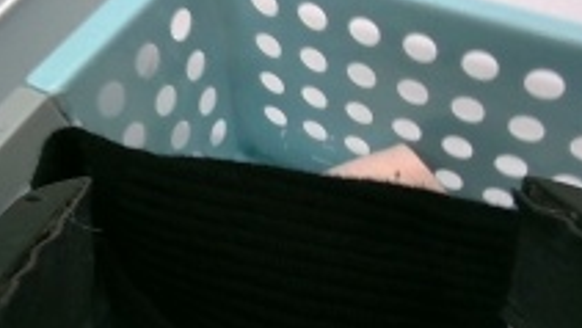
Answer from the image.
### How far back from the lens is the black cloth located at (291, 260)?
11.3 cm.

### Roughly how much farther back than the spot at (114, 53) is the spot at (37, 17)?
2.5 cm.

### From this vantage point, how far off is the spot at (450, 56)?
14.9 cm.

### I need the actual distance from the spot at (379, 59) to the black cloth located at (291, 260), not the on-screen one.
7.0 cm.

### the depth at the spot at (379, 59)?
16.1 cm.

### What's the spatial distance between the spot at (450, 56) and the spot at (114, 53)?
8.3 cm.

### Would the spot at (17, 210) be more than 10 cm from the camera in this shot? Reply YES or NO.
NO.

### Distance of the spot at (522, 164) from the lens?
16.3 cm.

